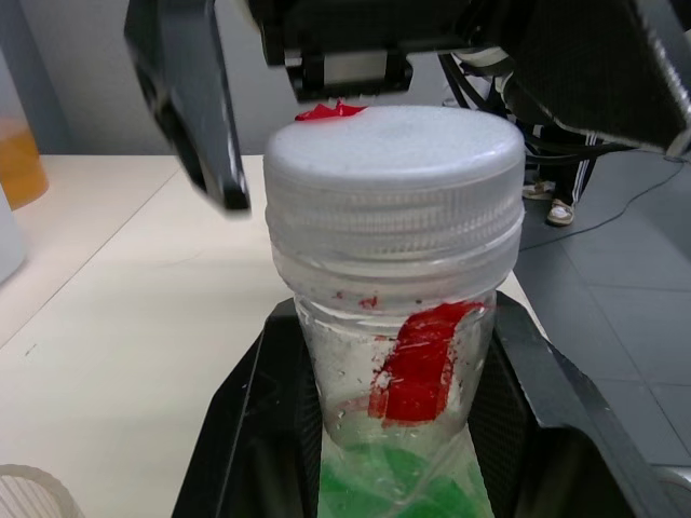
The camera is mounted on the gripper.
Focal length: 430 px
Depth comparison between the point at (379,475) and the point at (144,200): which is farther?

the point at (144,200)

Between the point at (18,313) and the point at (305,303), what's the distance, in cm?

39 centimeters

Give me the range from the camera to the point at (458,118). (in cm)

7 centimeters

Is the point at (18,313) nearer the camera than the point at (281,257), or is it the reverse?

the point at (281,257)

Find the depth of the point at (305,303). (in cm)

6 centimeters

